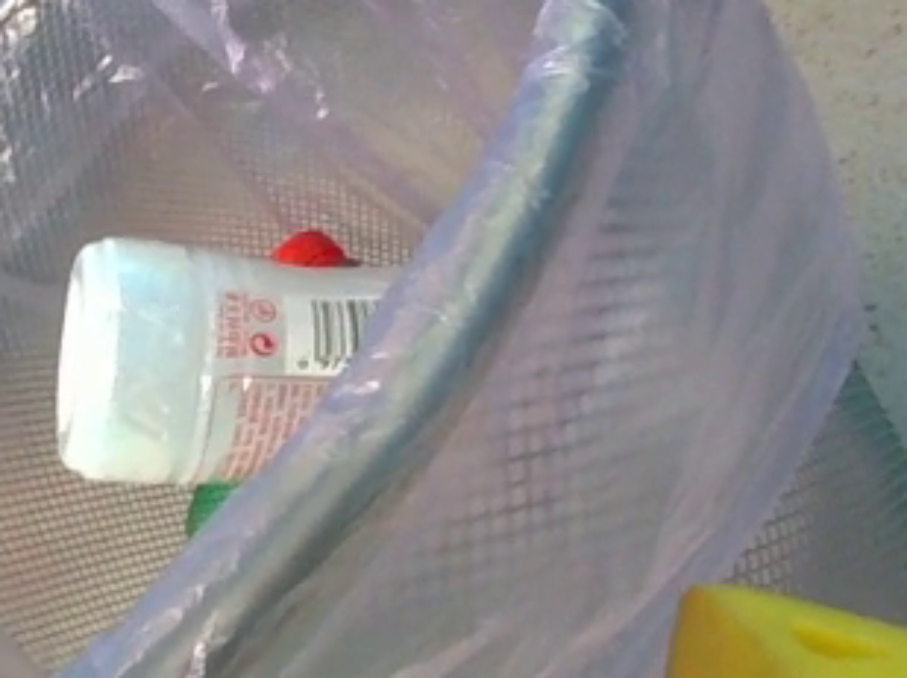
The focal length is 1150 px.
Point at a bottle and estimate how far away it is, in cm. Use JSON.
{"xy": [201, 356], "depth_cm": 25.3}
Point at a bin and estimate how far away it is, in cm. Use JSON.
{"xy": [409, 1], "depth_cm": 29.2}
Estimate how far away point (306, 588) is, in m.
0.12
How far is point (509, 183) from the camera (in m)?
0.13
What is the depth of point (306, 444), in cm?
12.2
